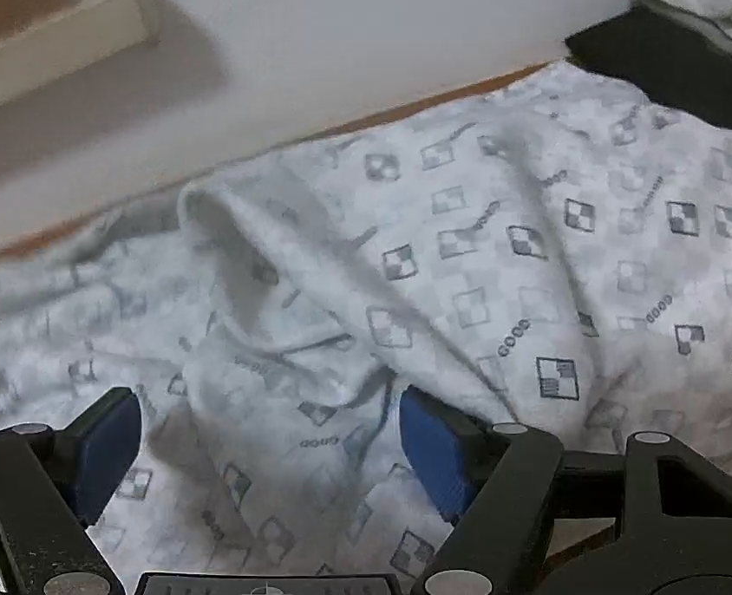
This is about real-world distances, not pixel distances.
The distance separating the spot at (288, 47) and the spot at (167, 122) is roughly 7.7 cm.
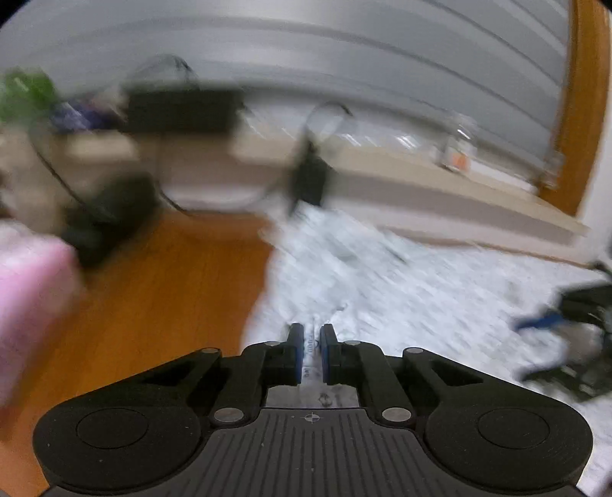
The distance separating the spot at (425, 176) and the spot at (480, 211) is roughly 17.5 cm.
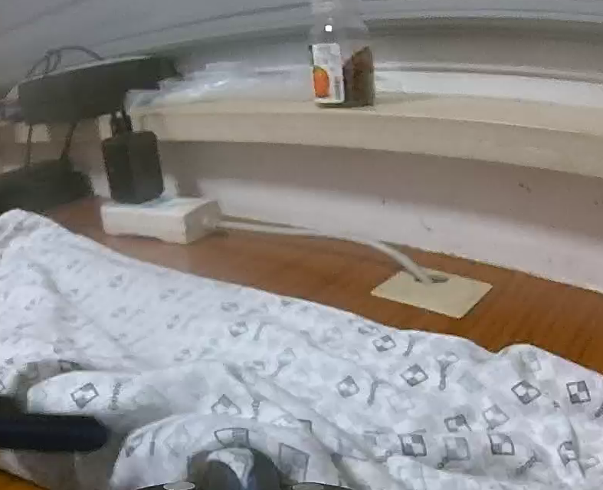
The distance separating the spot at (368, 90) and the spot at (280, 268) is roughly 15.6 cm.
